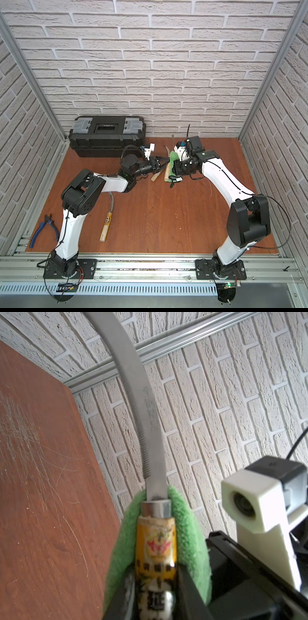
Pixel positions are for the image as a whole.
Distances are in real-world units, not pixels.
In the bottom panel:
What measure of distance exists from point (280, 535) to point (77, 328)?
0.51 metres

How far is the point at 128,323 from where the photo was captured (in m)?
0.44

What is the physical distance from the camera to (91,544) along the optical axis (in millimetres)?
367

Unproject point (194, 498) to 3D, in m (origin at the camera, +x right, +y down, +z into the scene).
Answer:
(0.139, 0.105, 0.590)

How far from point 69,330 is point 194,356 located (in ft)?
1.16

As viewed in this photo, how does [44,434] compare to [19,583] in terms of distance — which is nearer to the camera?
[19,583]

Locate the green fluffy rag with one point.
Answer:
[186,525]

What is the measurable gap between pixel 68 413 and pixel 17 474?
0.27 metres

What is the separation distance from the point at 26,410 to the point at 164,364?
1.358 feet

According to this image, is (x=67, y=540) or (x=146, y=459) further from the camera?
(x=67, y=540)

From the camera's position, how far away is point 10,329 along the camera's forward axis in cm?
34.0

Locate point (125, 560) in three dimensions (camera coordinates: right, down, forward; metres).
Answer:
(-0.012, 0.037, 0.071)

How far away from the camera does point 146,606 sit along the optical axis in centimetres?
6.4

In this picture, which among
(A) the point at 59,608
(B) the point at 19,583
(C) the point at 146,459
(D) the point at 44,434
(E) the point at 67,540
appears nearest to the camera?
(C) the point at 146,459

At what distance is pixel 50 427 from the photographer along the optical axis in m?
0.37

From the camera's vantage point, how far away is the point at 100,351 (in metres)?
0.49

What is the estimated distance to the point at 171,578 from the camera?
0.07 meters

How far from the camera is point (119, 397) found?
1.889 feet
